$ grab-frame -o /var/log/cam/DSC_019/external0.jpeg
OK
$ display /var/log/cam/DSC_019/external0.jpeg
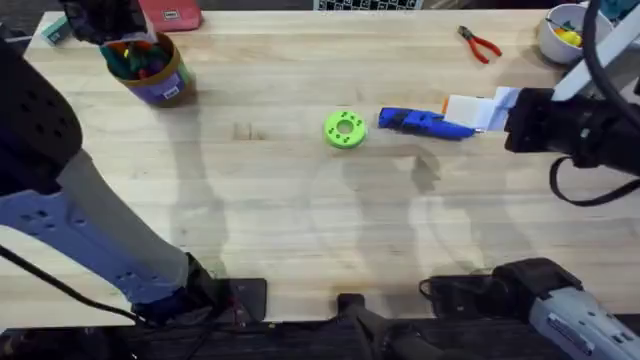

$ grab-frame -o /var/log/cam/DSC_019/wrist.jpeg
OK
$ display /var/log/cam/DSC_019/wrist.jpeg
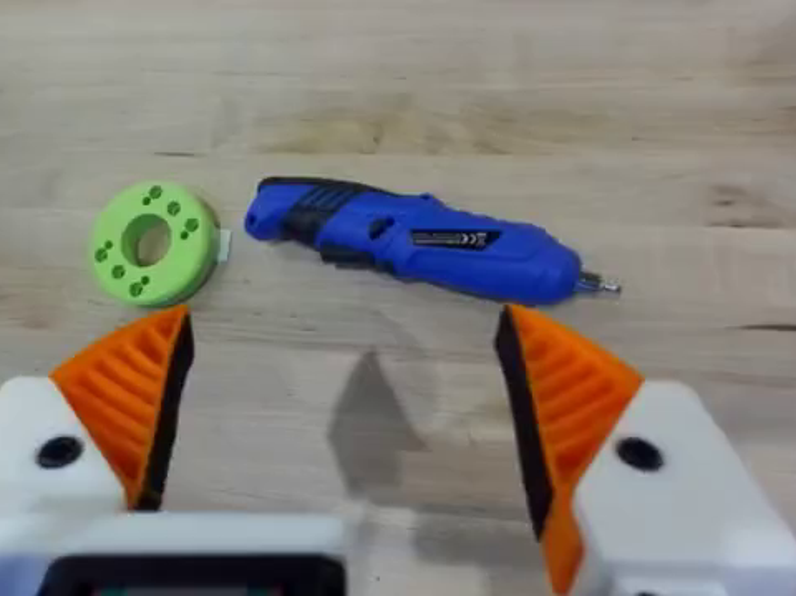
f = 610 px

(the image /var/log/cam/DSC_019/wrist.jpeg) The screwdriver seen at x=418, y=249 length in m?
It comes to about 0.219 m.
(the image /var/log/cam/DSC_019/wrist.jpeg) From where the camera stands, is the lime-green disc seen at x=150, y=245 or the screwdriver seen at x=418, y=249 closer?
That would be the screwdriver.
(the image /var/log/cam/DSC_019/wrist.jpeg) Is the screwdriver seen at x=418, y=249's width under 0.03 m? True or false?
false
